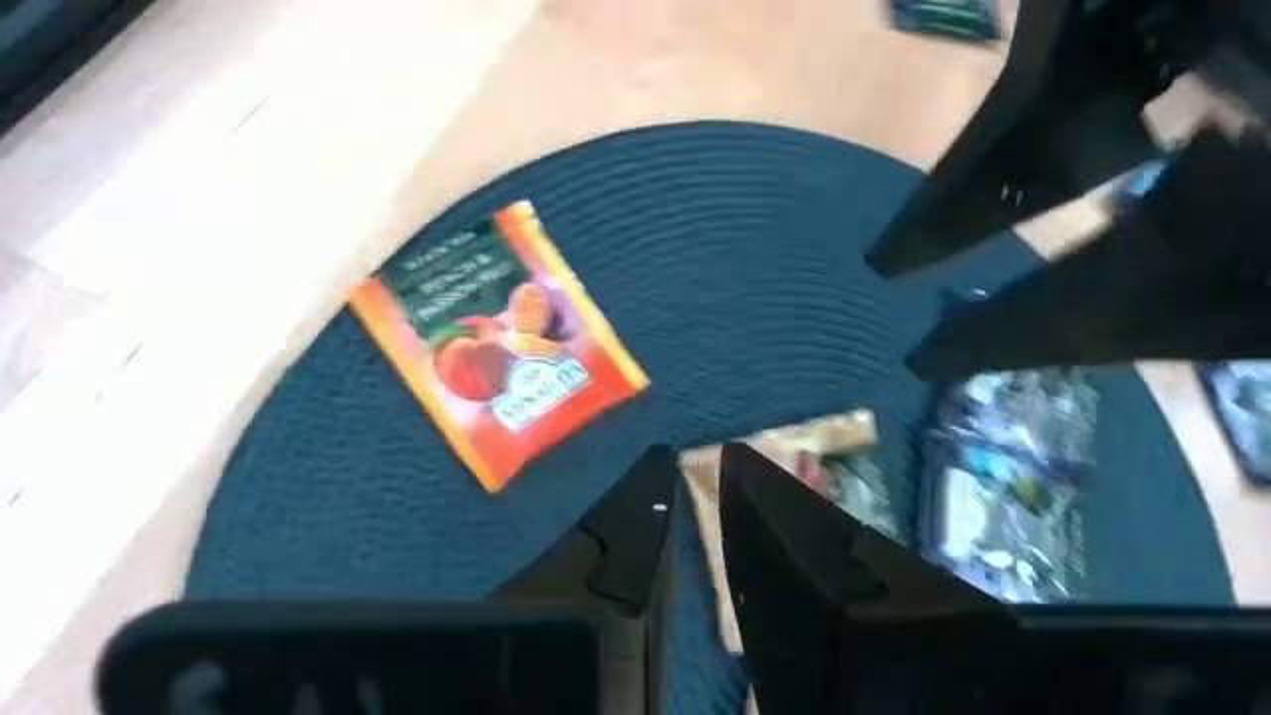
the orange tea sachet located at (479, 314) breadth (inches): 2.6
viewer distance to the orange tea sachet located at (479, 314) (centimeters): 21.3
